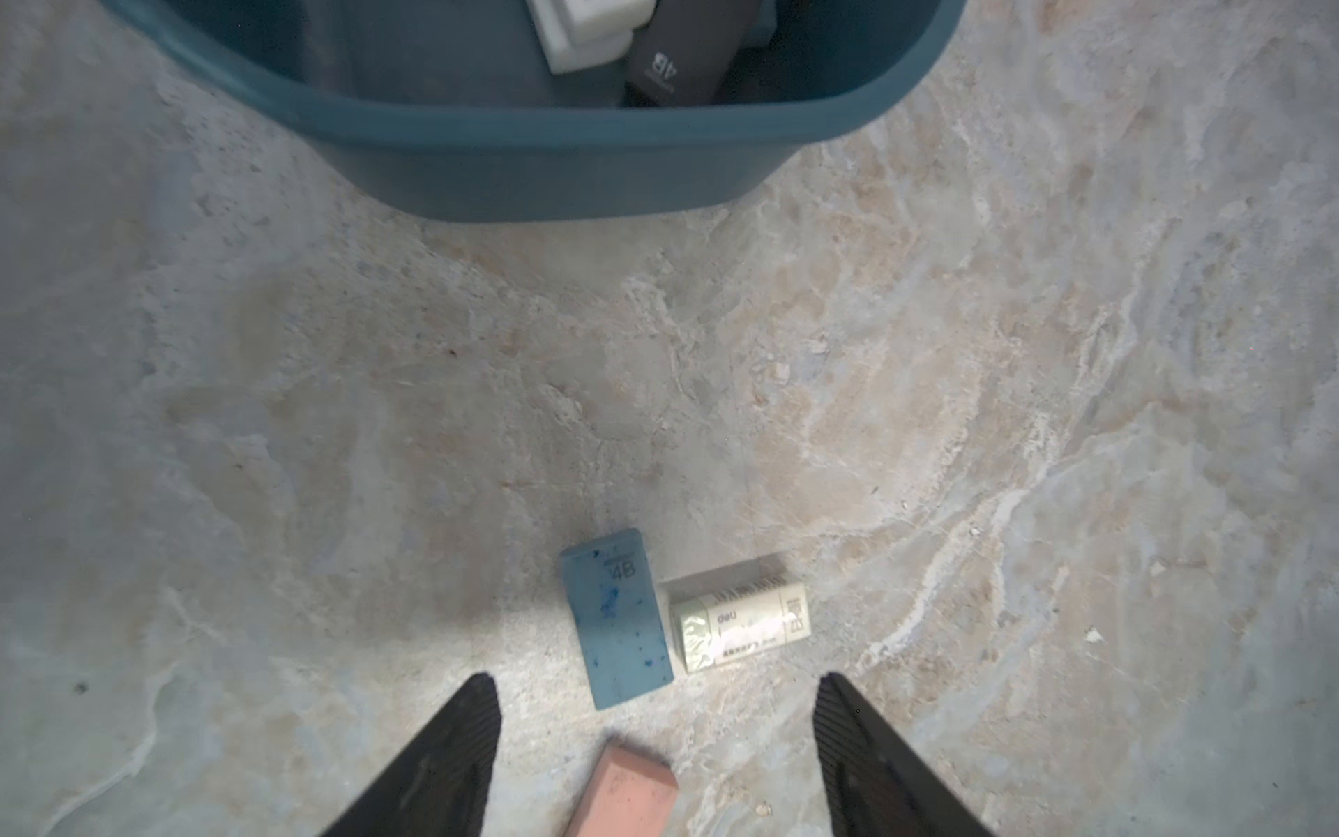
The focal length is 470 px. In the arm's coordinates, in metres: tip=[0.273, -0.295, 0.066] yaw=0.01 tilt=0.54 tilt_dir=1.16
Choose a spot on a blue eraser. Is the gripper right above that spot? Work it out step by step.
Blue eraser: at (615, 616)
Spot straight below the gripper: (624, 611)
Offset right in the picture ≈ -0.003 m
Offset up in the picture ≈ -0.001 m
Picture right, in the arm's axes = (cos(yaw), sin(yaw)) = (cos(0.01), sin(0.01)) = (1.000, 0.010)
Picture up, in the arm's axes = (-sin(yaw), cos(yaw)) = (-0.010, 1.000)
Move = offset right × picture right + offset up × picture up = -0.003 × (1.000, 0.010) + (-0.001) × (-0.010, 1.000) = (-0.003, -0.001) m
Target = tip + move = (0.273, -0.295) + (-0.003, -0.001) = (0.270, -0.296) m
Length of the move = √((-0.003)² + (-0.001)²) = 0.003 m
Lined up (within 0.02 m)? 0.003 < 0.02, so yes
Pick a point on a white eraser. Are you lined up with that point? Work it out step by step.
White eraser: at (740, 616)
Spot straight below the gripper: (624, 611)
Offset right in the picture ≈ 0.035 m
Offset up in the picture ≈ -0.004 m
Picture right, in the arm's axes = (cos(yaw), sin(yaw)) = (cos(0.01), sin(0.01)) = (1.000, 0.010)
Picture up, in the arm's axes = (-sin(yaw), cos(yaw)) = (-0.010, 1.000)
Move = offset right × picture right + offset up × picture up = 0.035 × (1.000, 0.010) + (-0.004) × (-0.010, 1.000) = (0.035, -0.004) m
Target = tip + move = (0.273, -0.295) + (0.035, -0.004) = (0.308, -0.299) m
Length of the move = √(0.035² + (-0.004)²) = 0.035 m
Lined up (within 0.02 m)? 0.035 ≥ 0.02, so no
